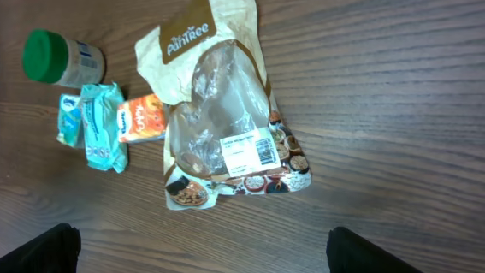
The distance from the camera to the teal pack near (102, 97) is 361mm.
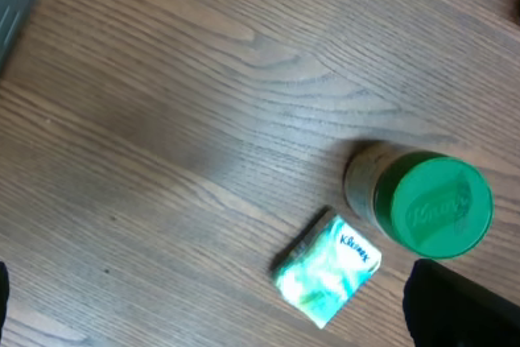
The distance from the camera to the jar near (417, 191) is 263mm.
